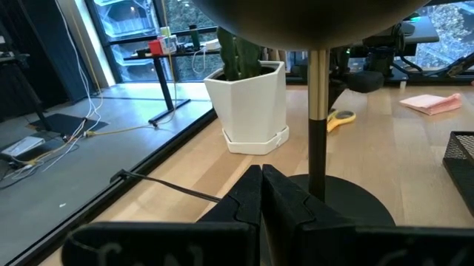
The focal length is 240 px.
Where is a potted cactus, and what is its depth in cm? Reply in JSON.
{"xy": [246, 86], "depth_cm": 36.9}
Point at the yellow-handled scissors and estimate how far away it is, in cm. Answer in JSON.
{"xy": [339, 117], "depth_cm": 51.2}
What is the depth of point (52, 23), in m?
3.645
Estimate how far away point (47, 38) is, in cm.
360.6
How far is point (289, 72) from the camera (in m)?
0.898
